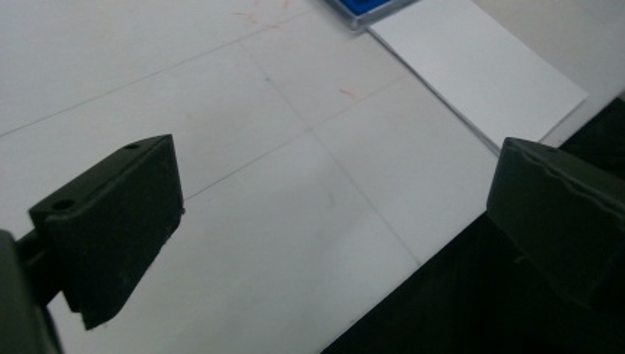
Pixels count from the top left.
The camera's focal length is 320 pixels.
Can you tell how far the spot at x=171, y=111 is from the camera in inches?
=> 8.0 inches
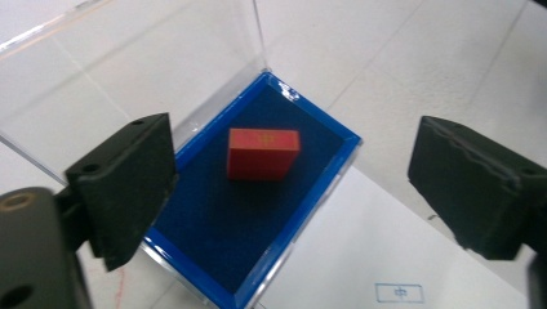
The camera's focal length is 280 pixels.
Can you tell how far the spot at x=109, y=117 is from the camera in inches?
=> 7.1 inches
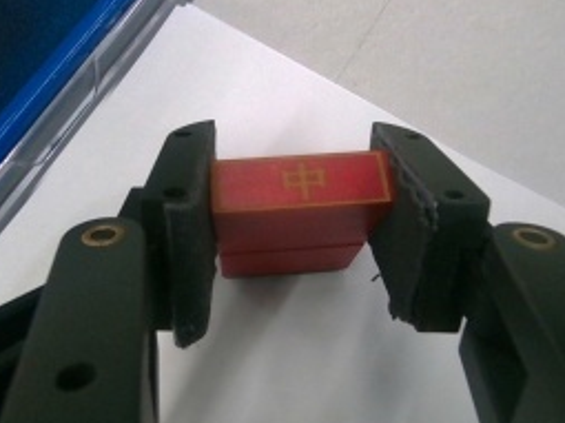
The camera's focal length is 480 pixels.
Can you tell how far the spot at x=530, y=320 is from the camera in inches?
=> 2.5 inches
